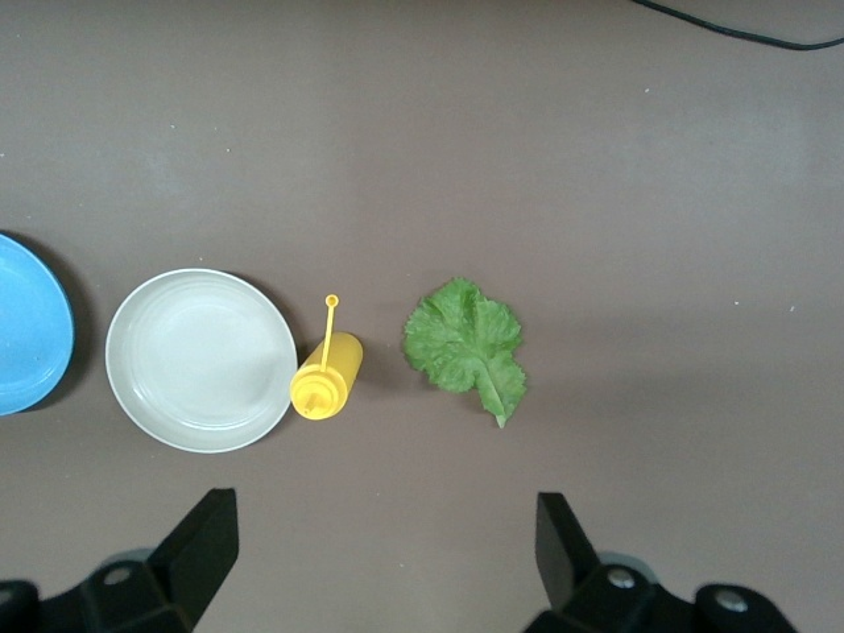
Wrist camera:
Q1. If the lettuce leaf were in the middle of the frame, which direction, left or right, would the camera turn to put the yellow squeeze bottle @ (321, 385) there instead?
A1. left

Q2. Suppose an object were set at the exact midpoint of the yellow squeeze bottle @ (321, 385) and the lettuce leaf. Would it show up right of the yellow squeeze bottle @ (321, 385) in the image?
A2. yes

